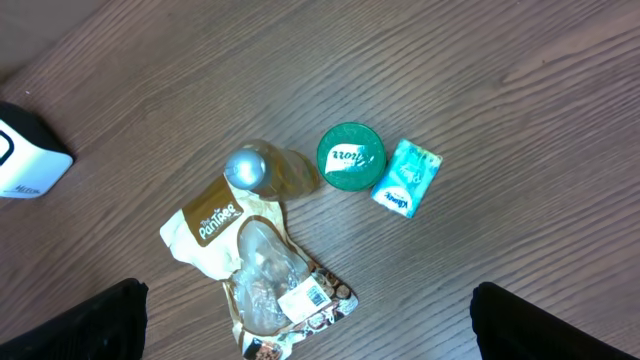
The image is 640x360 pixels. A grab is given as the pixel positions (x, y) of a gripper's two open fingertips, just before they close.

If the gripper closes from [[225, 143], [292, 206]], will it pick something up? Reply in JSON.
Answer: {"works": true}

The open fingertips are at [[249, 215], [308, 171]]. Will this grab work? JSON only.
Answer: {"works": false, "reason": "slips"}

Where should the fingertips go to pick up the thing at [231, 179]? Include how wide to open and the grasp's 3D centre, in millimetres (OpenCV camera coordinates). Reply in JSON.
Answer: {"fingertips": [[263, 206], [269, 130]], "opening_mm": 63, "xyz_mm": [-41, -8, 265]}

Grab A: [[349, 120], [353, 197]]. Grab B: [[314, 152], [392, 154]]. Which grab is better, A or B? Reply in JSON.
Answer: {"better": "A", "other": "blocked"}

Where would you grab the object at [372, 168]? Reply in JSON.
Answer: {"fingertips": [[340, 120], [364, 198]]}

